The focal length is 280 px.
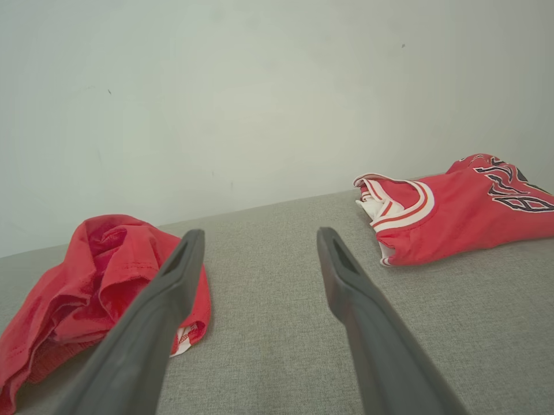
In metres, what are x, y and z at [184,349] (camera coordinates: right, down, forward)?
(-0.077, 0.118, 0.222)

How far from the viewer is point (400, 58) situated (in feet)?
1.769

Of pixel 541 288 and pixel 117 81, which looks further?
pixel 117 81

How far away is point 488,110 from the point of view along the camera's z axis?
1.866ft

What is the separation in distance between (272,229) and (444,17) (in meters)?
0.501

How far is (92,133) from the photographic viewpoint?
0.593 m

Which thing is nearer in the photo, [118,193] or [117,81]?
[117,81]

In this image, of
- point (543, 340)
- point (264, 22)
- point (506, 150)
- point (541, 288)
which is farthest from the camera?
point (506, 150)

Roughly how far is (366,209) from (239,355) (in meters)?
0.214

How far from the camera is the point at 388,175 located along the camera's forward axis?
2.030 feet

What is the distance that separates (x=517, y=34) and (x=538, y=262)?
50.8 cm

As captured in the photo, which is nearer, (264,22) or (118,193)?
(264,22)

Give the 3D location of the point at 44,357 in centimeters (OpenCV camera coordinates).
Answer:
(-17.9, 11.5, 19.6)

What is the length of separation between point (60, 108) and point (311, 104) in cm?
52.1

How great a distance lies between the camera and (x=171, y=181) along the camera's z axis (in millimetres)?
630

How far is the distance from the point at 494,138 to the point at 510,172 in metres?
0.332

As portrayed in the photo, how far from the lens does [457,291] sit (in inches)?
9.00

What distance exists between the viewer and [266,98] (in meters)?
0.567

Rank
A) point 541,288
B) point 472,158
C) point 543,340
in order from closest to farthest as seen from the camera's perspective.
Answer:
1. point 543,340
2. point 541,288
3. point 472,158

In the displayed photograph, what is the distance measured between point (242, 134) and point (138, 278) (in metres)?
0.434

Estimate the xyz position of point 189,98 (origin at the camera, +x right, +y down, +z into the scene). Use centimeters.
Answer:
(-17.4, -21.8, 56.7)

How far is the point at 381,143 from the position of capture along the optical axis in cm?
59.5

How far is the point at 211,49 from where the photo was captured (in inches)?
21.12
